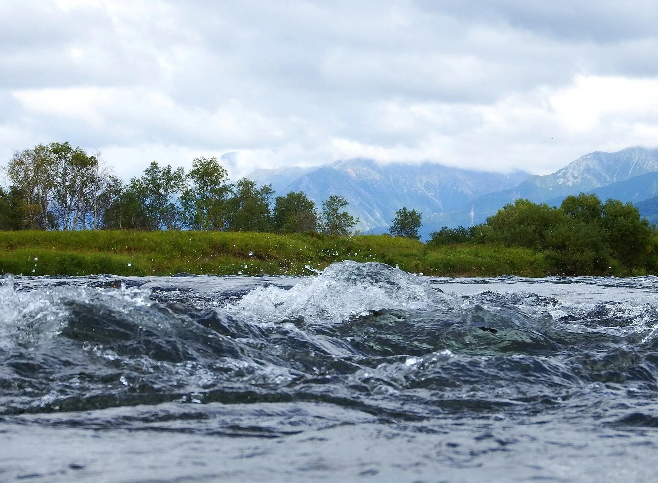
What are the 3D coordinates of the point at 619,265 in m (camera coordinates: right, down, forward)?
(17.13, 1.44, 42.57)

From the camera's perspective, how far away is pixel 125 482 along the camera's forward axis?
3.50 m

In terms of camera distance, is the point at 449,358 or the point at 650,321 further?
the point at 650,321

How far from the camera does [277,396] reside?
554cm

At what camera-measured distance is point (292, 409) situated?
5153 millimetres

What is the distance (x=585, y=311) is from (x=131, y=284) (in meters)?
12.9

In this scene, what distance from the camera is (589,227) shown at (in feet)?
140

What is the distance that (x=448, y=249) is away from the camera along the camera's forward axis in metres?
40.8

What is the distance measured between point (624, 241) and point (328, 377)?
147 ft

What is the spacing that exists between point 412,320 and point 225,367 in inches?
154

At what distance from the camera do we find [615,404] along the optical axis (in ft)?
17.5

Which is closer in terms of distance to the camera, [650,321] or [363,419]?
[363,419]

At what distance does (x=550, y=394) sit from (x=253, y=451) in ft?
8.82

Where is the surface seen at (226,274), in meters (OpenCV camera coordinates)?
(-4.42, 1.44, 31.37)

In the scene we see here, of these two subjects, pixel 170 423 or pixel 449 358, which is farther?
pixel 449 358

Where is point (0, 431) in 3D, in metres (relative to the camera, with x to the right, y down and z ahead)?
(-2.06, 1.19, 4.56)

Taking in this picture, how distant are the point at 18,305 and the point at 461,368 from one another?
455cm

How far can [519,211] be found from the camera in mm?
47882

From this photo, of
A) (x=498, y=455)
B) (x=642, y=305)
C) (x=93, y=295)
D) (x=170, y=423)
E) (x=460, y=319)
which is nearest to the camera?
(x=498, y=455)

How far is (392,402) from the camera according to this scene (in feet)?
17.6

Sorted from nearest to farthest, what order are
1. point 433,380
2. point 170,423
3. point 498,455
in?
point 498,455
point 170,423
point 433,380

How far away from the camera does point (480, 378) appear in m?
6.15

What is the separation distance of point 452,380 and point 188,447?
262cm
